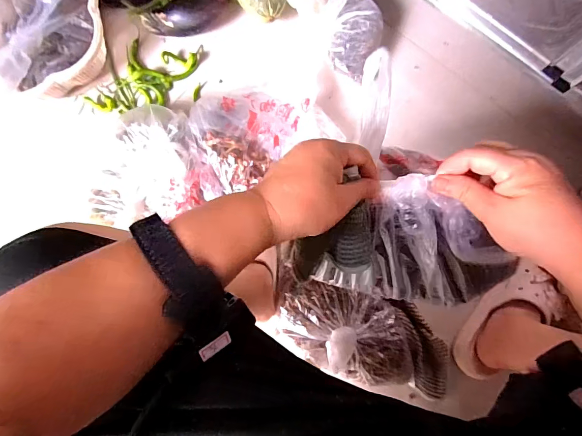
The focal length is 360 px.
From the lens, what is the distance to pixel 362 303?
23.36 inches

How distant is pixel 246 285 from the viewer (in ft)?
1.768

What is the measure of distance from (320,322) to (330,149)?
1.239ft

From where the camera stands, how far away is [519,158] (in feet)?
0.831

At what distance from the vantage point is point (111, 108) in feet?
2.305

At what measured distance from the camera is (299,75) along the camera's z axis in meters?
0.676

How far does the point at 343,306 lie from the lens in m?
0.583

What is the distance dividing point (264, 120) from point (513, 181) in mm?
449

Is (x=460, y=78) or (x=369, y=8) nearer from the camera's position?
(x=369, y=8)

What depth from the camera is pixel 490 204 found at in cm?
26.2

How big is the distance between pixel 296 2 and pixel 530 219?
1.911 feet

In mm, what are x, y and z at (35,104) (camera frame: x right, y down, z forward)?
(-494, -220, 696)

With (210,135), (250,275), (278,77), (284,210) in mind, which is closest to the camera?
(284,210)

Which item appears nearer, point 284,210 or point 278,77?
point 284,210

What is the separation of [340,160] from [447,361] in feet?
1.676

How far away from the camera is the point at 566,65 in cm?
52.0

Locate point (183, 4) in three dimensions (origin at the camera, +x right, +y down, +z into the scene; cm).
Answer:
(-20.5, -40.7, 68.7)

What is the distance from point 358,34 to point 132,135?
429mm

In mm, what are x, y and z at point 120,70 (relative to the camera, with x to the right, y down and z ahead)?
(-335, -290, 707)

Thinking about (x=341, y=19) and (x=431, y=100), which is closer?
(x=341, y=19)

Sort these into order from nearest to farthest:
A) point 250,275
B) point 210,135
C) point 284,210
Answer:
point 284,210 → point 250,275 → point 210,135

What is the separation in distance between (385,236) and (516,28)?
1.396 ft

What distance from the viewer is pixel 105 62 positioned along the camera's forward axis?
2.310ft
